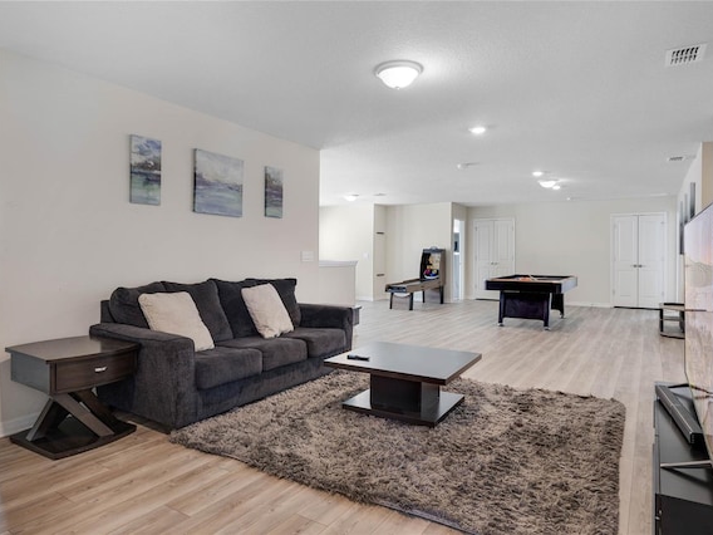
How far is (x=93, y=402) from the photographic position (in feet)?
9.11

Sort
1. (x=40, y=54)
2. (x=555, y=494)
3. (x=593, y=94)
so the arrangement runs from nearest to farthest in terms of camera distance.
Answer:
(x=555, y=494)
(x=40, y=54)
(x=593, y=94)

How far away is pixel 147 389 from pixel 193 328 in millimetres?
537

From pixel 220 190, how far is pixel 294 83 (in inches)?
51.2

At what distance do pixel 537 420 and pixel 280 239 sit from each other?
305 cm

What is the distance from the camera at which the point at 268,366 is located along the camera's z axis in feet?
11.1

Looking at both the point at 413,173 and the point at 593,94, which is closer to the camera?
the point at 593,94

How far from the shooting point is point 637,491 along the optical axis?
2221 millimetres

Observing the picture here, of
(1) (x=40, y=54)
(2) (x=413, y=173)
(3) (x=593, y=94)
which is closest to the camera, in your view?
(1) (x=40, y=54)

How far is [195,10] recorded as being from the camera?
7.72ft

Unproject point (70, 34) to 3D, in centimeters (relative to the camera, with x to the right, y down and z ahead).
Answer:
(-166, -135, 260)

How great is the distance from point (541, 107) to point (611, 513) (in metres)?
3.15

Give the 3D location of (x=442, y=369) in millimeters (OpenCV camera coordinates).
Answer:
(552, 660, 2977)

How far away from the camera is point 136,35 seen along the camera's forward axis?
2.62 m

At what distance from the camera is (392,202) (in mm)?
10720

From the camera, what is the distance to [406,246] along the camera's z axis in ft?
37.4

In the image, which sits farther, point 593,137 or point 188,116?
point 593,137

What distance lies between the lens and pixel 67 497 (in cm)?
206

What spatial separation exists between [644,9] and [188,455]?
3.39 metres

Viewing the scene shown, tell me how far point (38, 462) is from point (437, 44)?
3268mm

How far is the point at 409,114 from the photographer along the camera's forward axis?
4174mm

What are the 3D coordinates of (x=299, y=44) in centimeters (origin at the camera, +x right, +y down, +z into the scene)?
(-35, -134, 275)

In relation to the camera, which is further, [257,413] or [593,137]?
[593,137]
